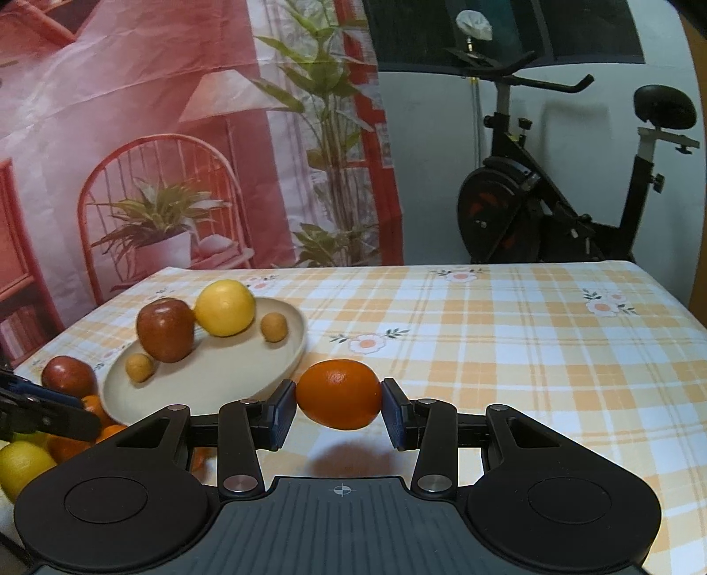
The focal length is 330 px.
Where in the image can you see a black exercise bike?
(552, 212)

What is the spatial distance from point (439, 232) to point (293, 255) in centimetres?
86.5

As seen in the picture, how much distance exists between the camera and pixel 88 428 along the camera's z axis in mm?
141

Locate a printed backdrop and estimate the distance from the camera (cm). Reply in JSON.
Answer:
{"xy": [132, 132], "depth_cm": 55.7}

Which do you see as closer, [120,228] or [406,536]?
[406,536]

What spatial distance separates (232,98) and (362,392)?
2.632 feet

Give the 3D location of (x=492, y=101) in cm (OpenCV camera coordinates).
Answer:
(74.3, -99.9, 123.0)

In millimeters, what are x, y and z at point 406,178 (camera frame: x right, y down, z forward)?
(306, -581, 1369)

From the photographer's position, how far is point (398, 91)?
120.0 cm

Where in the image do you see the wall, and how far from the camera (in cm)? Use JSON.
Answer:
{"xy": [433, 176], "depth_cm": 138.1}

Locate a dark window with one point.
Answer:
[530,31]

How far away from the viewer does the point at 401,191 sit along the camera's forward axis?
4.562ft

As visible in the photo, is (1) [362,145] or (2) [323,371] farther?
(1) [362,145]

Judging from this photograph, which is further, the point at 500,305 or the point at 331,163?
the point at 331,163

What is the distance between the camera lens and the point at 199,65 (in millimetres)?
577

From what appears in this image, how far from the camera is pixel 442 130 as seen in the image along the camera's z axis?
51.47 inches

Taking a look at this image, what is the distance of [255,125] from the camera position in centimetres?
71.3

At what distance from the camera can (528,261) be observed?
1.08 metres

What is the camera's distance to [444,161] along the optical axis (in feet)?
4.47

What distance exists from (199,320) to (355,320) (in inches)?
6.04

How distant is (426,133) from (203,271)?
3.962ft
